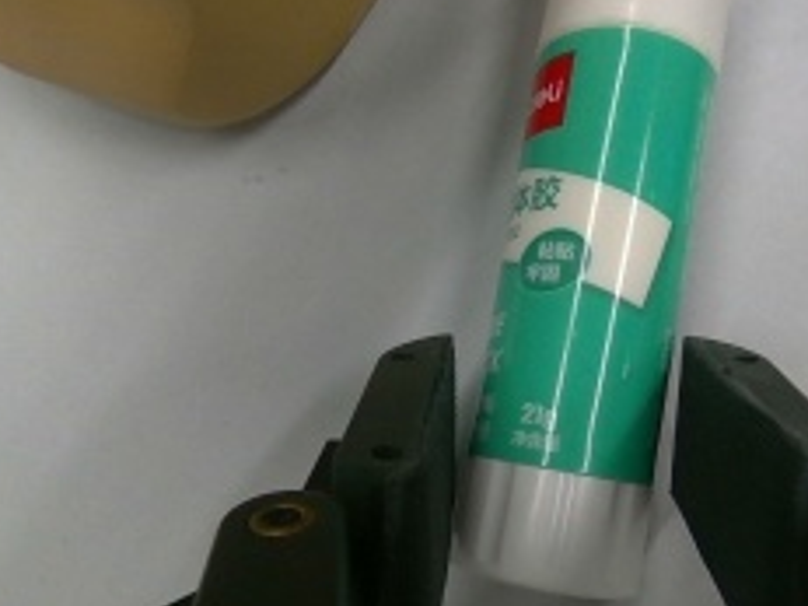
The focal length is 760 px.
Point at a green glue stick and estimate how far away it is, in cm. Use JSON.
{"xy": [557, 499], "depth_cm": 9.0}
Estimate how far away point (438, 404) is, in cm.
8.6
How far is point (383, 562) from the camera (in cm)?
7.0
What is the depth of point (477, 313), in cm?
11.6
